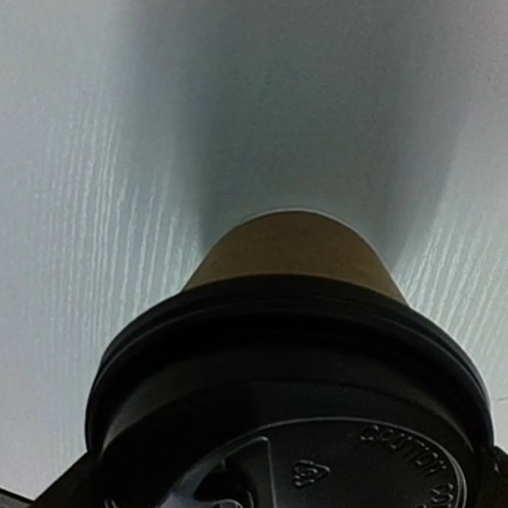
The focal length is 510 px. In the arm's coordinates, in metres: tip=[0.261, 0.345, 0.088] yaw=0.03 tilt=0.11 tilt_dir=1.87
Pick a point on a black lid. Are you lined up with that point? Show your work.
Black lid: at (286, 424)
Where the gripper would land: (293, 481)
Gap right in the image ≈ 0.000 m
Gap up in the image ≈ 0.025 m
Image right, in the arm's axes = (cos(yaw), sin(yaw)) = (cos(0.03), sin(0.03)) = (1.000, 0.030)
Image up, in the arm's axes = (-sin(yaw), cos(yaw)) = (-0.030, 1.000)
Move = gap right · image right + gap up · image up = 0.000 · (1.000, 0.030) + 0.025 · (-0.030, 1.000) = (-0.001, 0.025) m
New position = tip + move = (0.261, 0.345) + (-0.001, 0.025) = (0.260, 0.370) m
Length of the move = √((-0.001)² + 0.025²) = 0.025 m
Lined up (within 0.02 m)? 0.025 ≥ 0.02, so no
